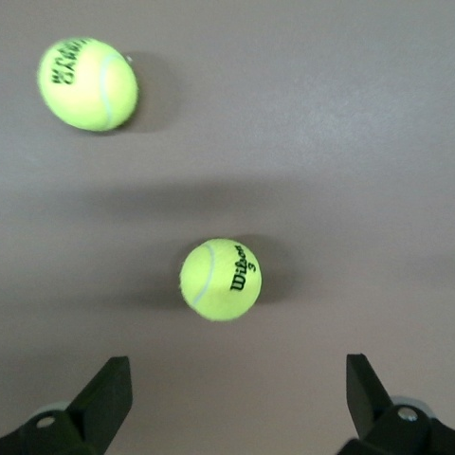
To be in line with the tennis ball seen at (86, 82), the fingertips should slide 11.3 cm to the left.
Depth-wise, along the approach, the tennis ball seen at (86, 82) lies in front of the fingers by 11.3 cm.
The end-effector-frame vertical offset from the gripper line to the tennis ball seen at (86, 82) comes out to 15.1 cm up.
